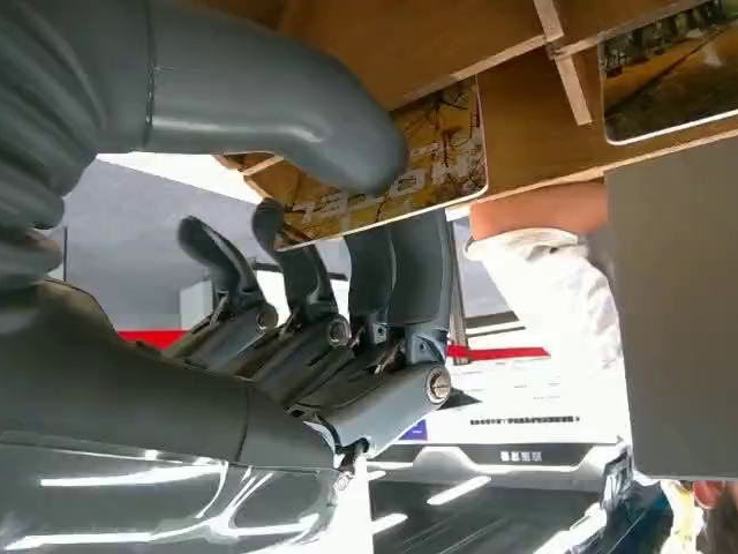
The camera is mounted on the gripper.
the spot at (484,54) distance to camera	4.5 inches
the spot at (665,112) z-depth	3.8 inches
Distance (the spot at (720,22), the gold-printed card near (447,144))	2.4 inches
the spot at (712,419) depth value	8.7 inches
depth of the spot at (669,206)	10.9 inches
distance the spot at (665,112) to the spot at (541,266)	17.2 inches
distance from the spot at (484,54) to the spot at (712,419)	8.2 inches
